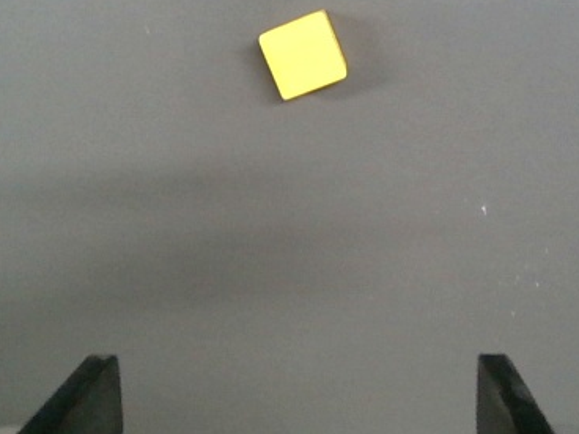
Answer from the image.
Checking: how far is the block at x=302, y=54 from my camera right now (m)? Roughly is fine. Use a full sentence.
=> In this image, the depth of the block at x=302, y=54 is roughly 0.42 m.
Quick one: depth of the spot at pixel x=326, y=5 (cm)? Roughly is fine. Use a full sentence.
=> The spot at pixel x=326, y=5 lies at roughly 45 cm from the camera.
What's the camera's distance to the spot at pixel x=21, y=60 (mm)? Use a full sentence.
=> The distance from the camera to the spot at pixel x=21, y=60 is 488 mm.
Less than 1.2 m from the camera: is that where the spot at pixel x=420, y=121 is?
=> yes
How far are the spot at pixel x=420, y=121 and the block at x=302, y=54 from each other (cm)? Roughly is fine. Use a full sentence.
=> The estimated distance from the block at x=302, y=54 to the spot at pixel x=420, y=121 is 12 cm.
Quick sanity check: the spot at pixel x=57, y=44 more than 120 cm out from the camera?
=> no
